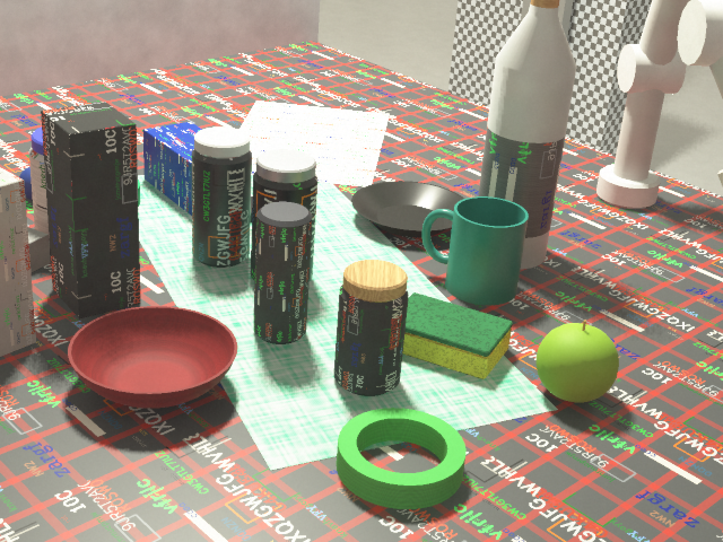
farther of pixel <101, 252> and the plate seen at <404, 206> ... The plate seen at <404, 206>.
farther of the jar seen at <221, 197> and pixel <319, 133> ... Pixel <319, 133>.
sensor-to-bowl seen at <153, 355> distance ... 41.2 in.
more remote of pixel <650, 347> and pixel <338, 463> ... Pixel <650, 347>.
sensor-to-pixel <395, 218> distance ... 53.7 in.
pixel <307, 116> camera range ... 66.2 in.
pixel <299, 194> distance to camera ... 44.6 in.
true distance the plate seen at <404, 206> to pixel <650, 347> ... 15.4 in.
